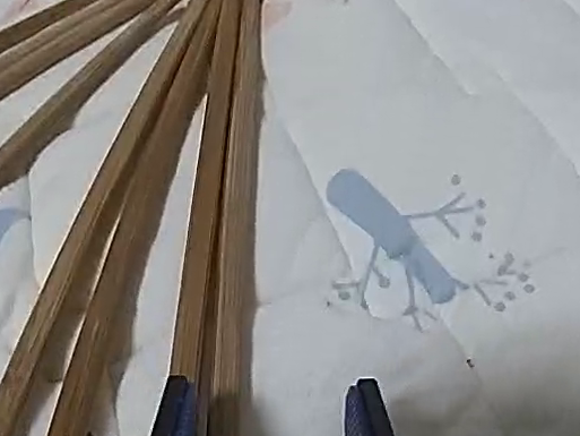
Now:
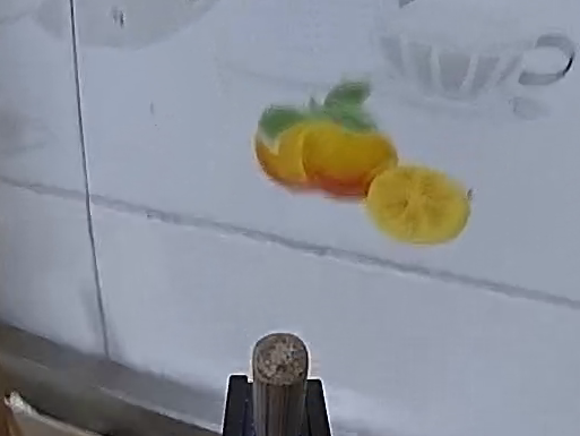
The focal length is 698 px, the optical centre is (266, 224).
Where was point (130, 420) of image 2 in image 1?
out of view
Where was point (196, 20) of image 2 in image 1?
out of view
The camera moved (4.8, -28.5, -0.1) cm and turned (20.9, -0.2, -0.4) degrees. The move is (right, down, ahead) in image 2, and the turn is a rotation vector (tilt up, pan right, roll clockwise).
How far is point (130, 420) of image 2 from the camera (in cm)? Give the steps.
In image 1: out of view, so can't triangulate
Depth ≈ 39.8 cm
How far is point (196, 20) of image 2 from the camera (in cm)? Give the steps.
In image 1: out of view, so can't triangulate
Depth ≈ 29.8 cm
